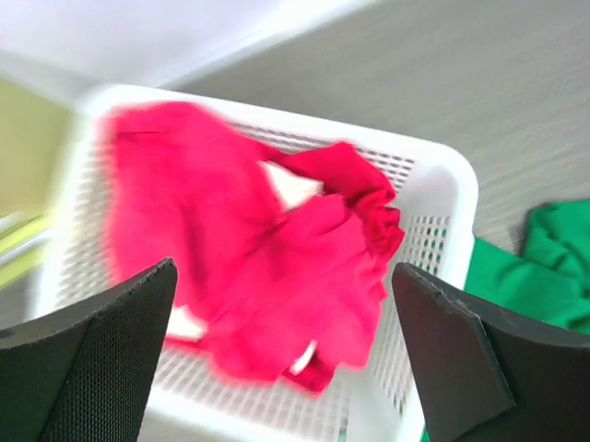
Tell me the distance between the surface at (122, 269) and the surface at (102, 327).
About 28.3 centimeters

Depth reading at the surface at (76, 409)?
About 7.8 centimeters

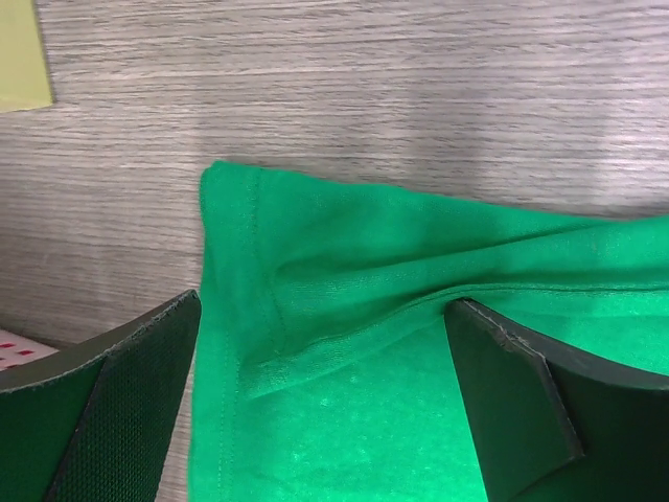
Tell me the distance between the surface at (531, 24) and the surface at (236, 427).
About 19.6 centimeters

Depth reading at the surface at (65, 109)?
About 17.7 centimeters

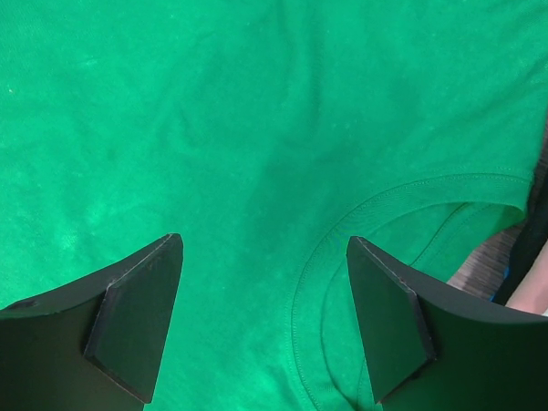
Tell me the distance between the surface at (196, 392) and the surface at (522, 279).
About 21.9 centimeters

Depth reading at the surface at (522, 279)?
About 20.0 centimeters

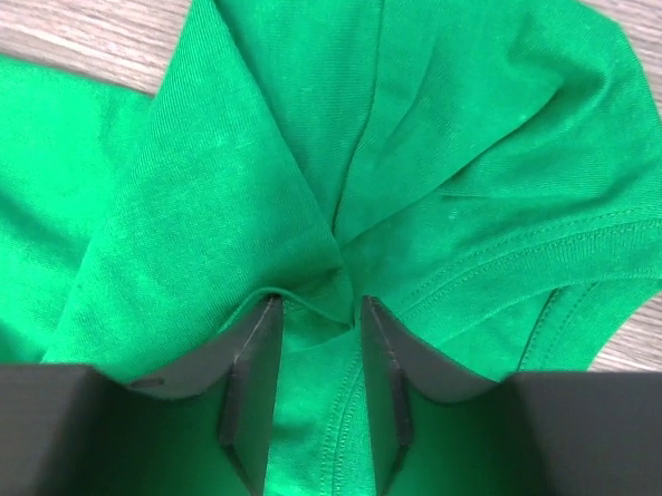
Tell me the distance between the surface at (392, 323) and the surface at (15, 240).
About 13.6 centimeters

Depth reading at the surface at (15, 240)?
About 15.3 centimeters

